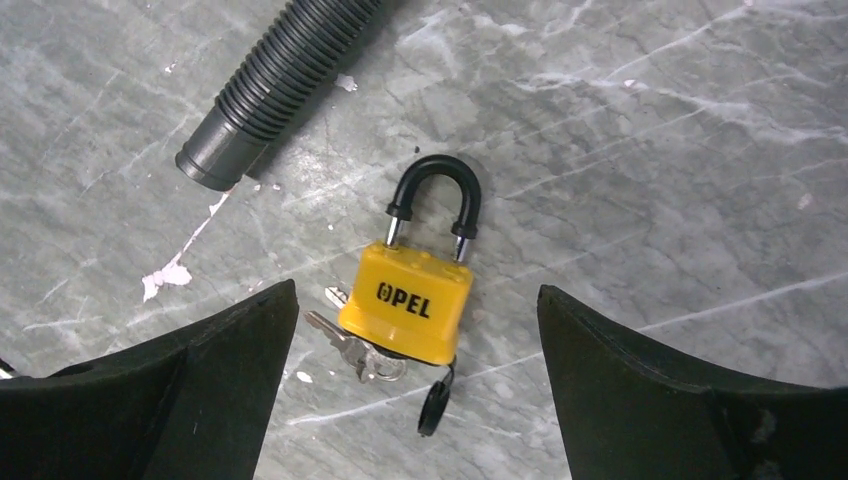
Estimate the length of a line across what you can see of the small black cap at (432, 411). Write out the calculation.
Real size: about 3.0 cm
Edges: (423, 436), (447, 373)
Size in the image = sqrt((447 - 423)^2 + (436 - 373)^2) = 67 px
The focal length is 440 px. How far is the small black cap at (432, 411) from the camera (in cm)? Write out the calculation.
Depth = focal length * real size / size in the image = 440 * 3.0 / 67 = 19.7 cm
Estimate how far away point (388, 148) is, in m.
0.17
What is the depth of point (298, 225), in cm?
19.2
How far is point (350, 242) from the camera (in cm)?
19.1
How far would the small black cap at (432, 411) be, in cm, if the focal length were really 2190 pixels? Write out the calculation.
Depth = focal length * real size / size in the image = 2190 * 3.0 / 67 = 98.1 cm
